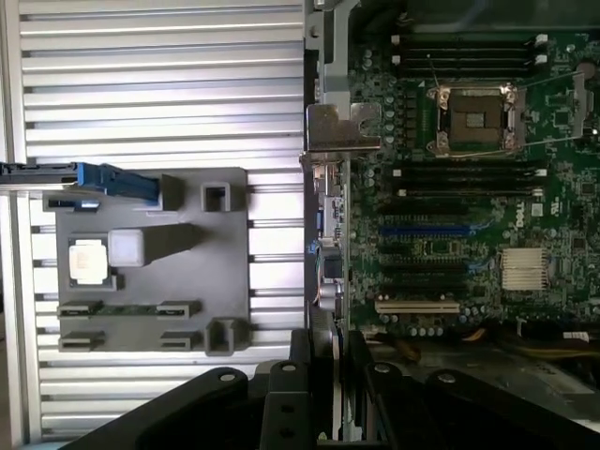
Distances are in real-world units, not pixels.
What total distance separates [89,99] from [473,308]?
48.8 cm

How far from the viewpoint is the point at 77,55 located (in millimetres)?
417

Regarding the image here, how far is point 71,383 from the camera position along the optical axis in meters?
0.431

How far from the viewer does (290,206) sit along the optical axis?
0.417 meters

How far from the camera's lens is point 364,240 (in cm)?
39.5

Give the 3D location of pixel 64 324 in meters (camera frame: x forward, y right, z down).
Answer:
(0.411, -0.265, 0.108)

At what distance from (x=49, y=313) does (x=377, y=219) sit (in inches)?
15.56

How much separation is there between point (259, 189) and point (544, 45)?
1.067 feet

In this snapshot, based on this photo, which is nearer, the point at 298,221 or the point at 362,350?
the point at 362,350

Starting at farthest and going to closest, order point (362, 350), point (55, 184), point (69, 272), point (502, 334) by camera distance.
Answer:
point (69, 272) > point (502, 334) > point (55, 184) > point (362, 350)

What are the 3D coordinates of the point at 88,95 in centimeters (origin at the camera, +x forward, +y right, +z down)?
(41.8, -24.1, -15.4)

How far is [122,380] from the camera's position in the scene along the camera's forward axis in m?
0.426

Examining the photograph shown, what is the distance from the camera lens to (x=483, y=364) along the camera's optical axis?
34.3 cm

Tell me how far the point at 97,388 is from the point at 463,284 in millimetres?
433

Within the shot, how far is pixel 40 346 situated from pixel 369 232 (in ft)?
1.331

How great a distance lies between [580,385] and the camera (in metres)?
0.304

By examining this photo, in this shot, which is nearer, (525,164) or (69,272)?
(525,164)

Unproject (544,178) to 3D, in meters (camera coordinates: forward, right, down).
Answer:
(0.378, 0.254, -0.053)

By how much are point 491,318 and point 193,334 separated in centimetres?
32.5

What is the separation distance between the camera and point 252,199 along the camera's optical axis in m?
0.419

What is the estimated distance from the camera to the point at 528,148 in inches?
15.17

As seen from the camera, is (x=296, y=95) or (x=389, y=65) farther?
(x=296, y=95)

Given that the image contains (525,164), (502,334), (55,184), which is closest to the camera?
(55,184)
